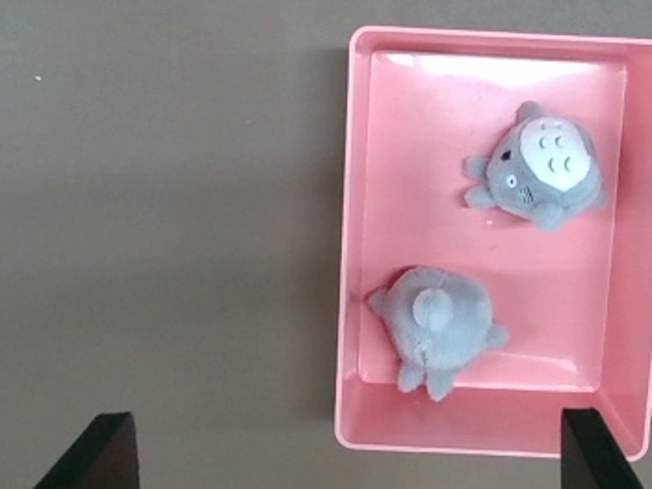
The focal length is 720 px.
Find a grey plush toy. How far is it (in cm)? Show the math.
Location: (543, 175)
Edges: (506, 209), (584, 132)
Apparent size = √((584 - 506)² + (209 - 132)²) = 110 px
Physical size ≈ 8.6 cm
Depth = focal length × physical size / apparent size = 720 × 8.6 / 110 = 56.3 cm
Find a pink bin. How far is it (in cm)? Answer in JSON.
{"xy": [435, 97], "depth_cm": 61.8}
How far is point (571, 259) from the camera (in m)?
0.632
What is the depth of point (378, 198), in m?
0.630
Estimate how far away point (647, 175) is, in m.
0.563
